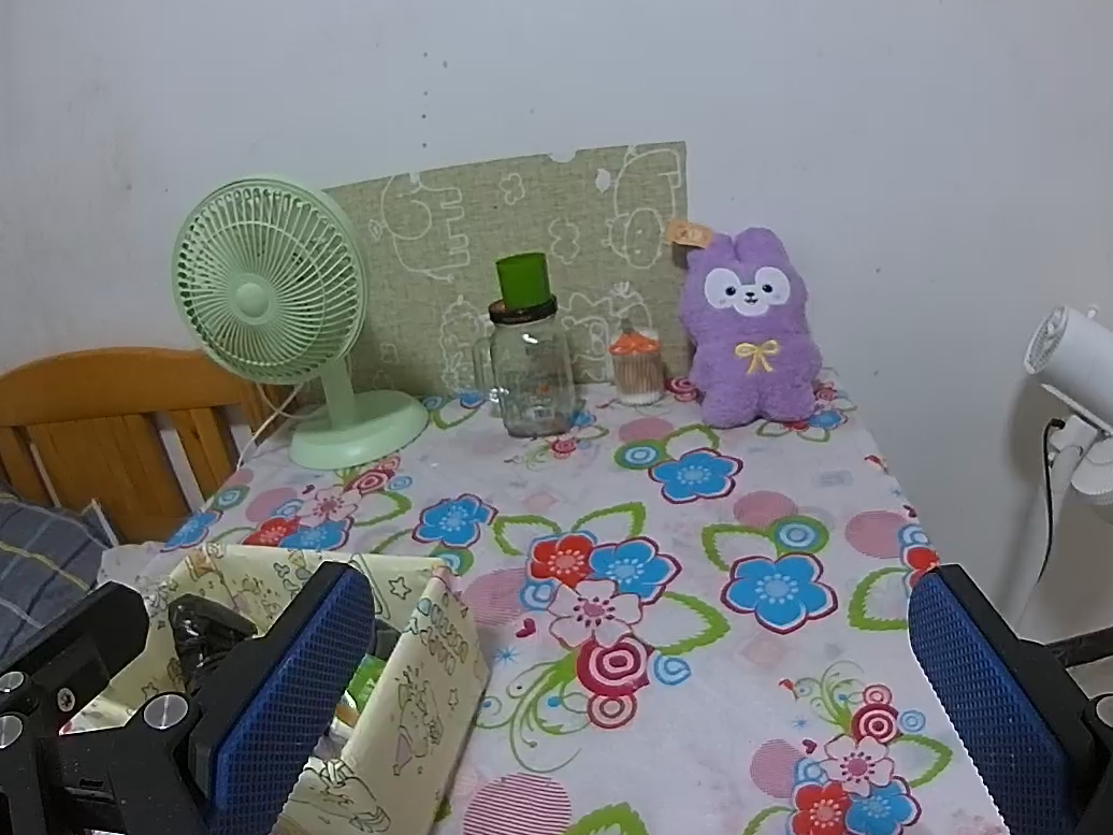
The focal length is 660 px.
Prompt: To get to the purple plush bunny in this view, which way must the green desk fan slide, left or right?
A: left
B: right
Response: B

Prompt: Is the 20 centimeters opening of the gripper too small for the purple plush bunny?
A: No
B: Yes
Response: A

